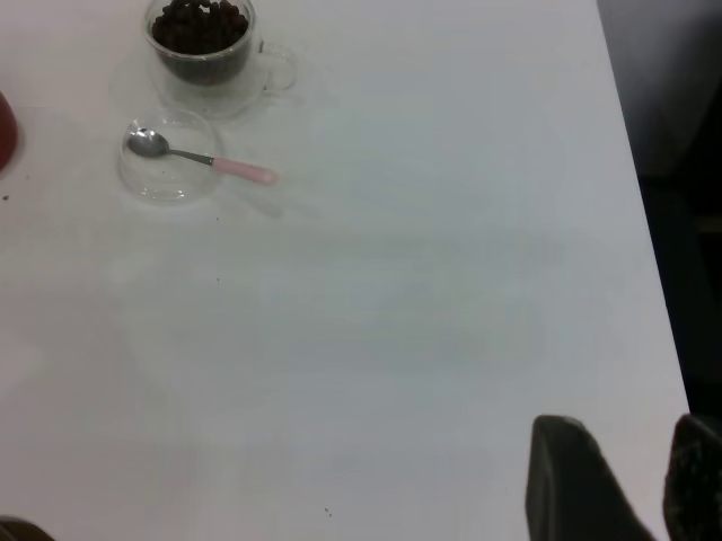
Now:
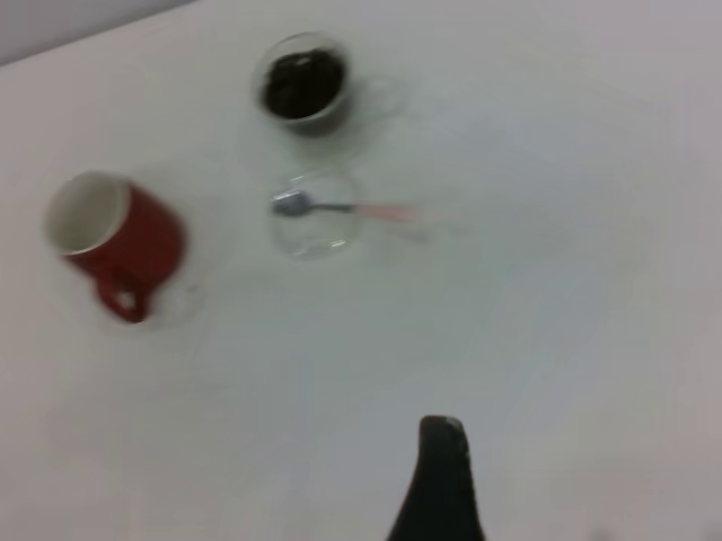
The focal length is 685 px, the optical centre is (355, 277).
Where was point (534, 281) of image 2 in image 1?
[370, 277]
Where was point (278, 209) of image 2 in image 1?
[128, 143]
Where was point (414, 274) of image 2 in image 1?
[257, 243]
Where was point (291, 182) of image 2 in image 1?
[155, 124]
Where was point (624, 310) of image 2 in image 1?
[444, 322]
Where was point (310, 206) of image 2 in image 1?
[166, 151]
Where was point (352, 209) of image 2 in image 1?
[211, 162]
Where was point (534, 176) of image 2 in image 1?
[394, 185]
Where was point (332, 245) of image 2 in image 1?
[178, 194]
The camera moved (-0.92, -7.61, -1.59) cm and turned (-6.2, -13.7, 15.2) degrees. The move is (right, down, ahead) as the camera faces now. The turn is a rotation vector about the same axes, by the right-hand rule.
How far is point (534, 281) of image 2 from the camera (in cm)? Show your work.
Match in image 1: (370, 277)
Lens distortion: small
Corrected for the turn = (370, 277) rotated by (6.2, 13.7, -15.2) degrees = (526, 175)
Disparity in y = 175 − 281 = -106 px
Pixels from centre = 175 − 277 = -102 px
Depth = (focal length × move down − pixels from centre × move ahead) / disparity = (685 × (-7.61) − (-102) × (-1.59)) / (-106) = (-5212.85 − 162.18) / (-106) = -5375.03 / (-106) = 50.7 cm
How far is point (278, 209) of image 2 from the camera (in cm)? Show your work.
Match in image 1: (128, 143)
Lens distortion: small
Corrected for the turn = (128, 143) rotated by (6.2, 13.7, -15.2) degrees = (259, 116)
Disparity in y = 116 − 209 = -93 px
Pixels from centre = 116 − 277 = -161 px
Depth = (focal length × move down − pixels from centre × move ahead) / disparity = (685 × (-7.61) − (-161) × (-1.59)) / (-93) = (-5212.85 − 255.99) / (-93) = -5468.84 / (-93) = 58.8 cm
